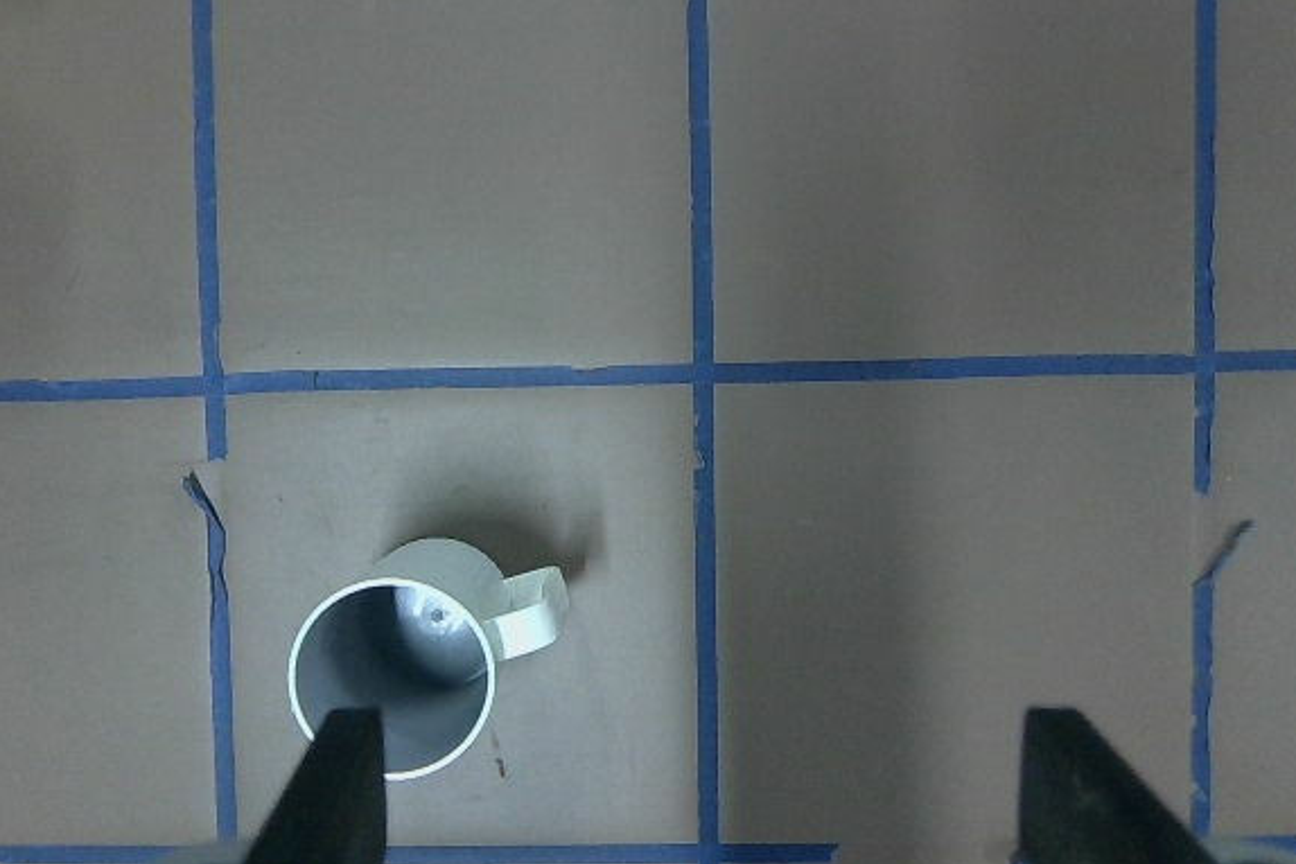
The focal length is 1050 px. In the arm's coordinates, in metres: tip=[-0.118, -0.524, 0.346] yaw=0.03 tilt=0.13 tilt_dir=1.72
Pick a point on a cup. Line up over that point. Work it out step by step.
Cup: at (409, 641)
Spot straight below the gripper: (657, 486)
Error right in the picture: about -0.123 m
Error up in the picture: about -0.075 m
Picture right, in the arm's axes = (cos(yaw), sin(yaw)) = (cos(0.03), sin(0.03)) = (1.000, 0.030)
Picture up, in the arm's axes = (-sin(yaw), cos(yaw)) = (-0.030, 1.000)
Move = error right * picture right + error up * picture up = -0.123 * (1.000, 0.030) + (-0.075) * (-0.030, 1.000) = (-0.121, -0.079) m
New position = tip + move = (-0.118, -0.524) + (-0.121, -0.079) = (-0.239, -0.603) m
Length of the move = sqrt((-0.121)^2 + (-0.079)^2) = 0.145 m
Lined up before moving (within 0.02 m)? 0.145 >= 0.02, so no
